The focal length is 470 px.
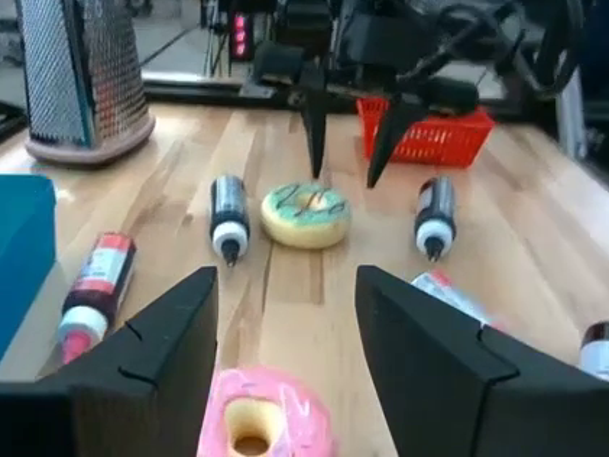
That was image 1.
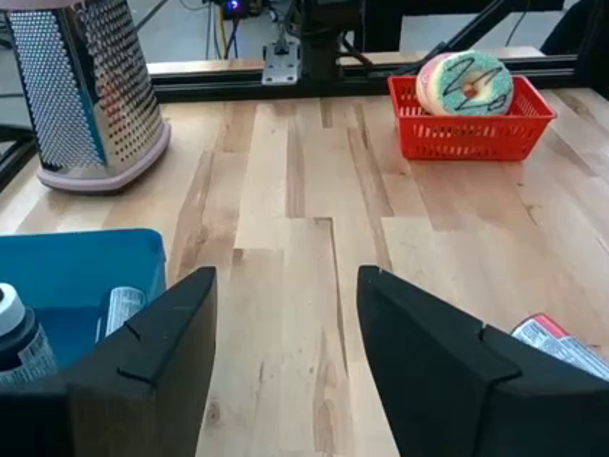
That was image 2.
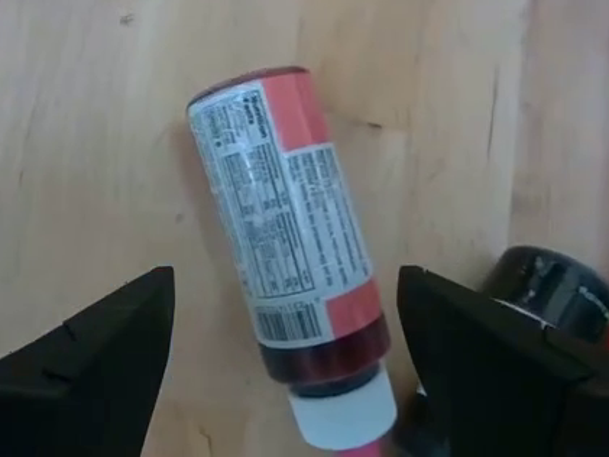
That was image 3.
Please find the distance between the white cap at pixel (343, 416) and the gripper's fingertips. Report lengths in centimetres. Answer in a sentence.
The white cap at pixel (343, 416) is 4 centimeters away.
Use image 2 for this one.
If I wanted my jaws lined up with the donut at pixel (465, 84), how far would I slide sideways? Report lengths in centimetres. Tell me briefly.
21 centimeters right, approximately.
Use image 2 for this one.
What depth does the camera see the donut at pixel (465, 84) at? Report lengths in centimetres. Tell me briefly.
Approximately 48 centimeters.
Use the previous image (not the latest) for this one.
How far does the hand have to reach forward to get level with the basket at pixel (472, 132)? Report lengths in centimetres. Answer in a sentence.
The basket at pixel (472, 132) is 37 centimeters ahead.
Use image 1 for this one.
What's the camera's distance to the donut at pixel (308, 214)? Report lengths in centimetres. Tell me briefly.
Close to 40 centimeters.
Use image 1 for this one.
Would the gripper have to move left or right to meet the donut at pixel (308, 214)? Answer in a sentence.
For the donut at pixel (308, 214), it's right.
